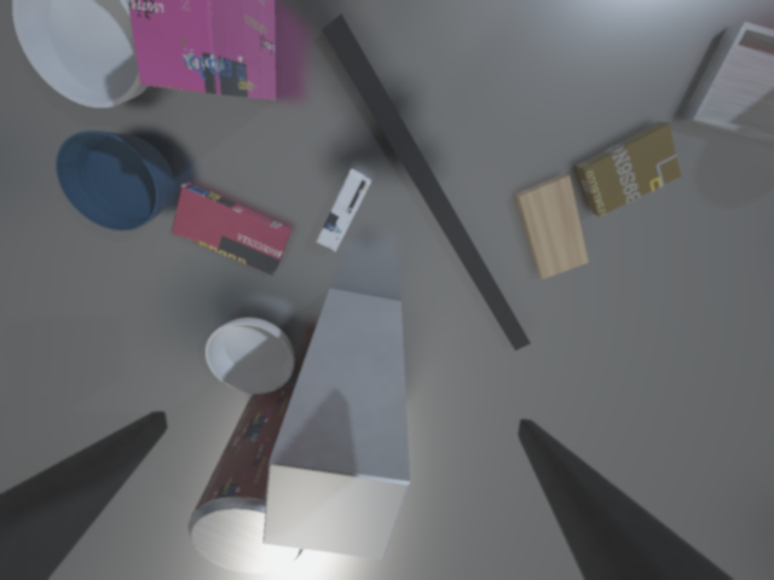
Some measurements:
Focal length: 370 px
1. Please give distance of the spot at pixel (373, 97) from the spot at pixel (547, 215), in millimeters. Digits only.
132
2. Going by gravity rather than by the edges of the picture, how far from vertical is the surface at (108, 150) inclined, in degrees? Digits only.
90
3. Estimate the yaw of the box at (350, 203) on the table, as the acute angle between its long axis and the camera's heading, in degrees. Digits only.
27
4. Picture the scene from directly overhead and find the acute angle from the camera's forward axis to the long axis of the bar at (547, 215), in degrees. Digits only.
25
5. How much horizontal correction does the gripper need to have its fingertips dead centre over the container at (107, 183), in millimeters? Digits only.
159
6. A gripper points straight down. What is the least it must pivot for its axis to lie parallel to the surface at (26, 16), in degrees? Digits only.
13
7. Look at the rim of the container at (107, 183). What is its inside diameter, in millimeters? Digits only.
56
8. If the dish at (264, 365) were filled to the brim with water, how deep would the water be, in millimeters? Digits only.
15
